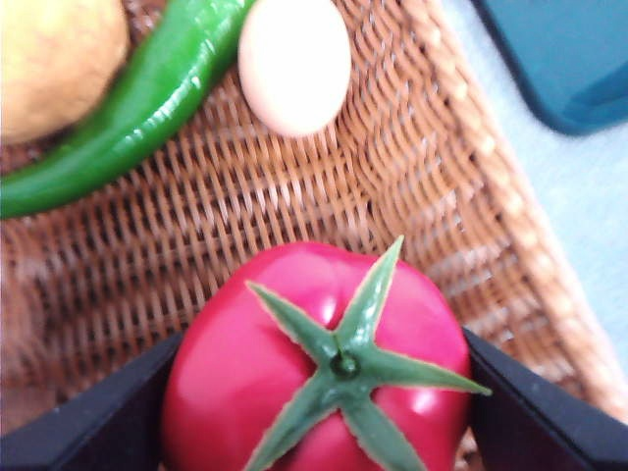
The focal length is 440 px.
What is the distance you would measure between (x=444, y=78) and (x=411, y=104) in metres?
0.016

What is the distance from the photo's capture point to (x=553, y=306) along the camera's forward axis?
0.131 metres

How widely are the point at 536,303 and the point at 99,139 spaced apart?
0.505 ft

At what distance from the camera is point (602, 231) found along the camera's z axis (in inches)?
8.41

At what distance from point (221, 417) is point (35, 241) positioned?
11.7 centimetres

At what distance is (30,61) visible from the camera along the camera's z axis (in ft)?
0.429

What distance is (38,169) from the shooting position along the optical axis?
0.469 ft

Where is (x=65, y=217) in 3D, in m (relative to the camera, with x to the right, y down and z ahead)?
(-0.100, -0.007, 0.175)

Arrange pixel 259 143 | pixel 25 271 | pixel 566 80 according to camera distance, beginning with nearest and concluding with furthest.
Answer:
1. pixel 25 271
2. pixel 259 143
3. pixel 566 80

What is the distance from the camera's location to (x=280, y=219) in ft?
0.617

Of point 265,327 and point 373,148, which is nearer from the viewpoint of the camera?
point 265,327

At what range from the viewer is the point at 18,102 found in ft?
0.437

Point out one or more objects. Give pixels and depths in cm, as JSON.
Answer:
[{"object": "tomato", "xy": [324, 364], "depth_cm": 9.9}, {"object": "pale egg", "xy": [295, 59], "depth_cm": 16.5}, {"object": "green pepper", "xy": [148, 98], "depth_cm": 16.8}, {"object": "basket floor", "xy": [197, 226], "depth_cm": 18.2}]

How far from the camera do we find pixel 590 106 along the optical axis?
8.96 inches

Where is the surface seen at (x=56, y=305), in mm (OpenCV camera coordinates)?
(-98, 26, 166)

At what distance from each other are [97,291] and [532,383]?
0.491 feet

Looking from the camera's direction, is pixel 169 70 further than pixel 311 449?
Yes

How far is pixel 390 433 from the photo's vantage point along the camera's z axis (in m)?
0.096
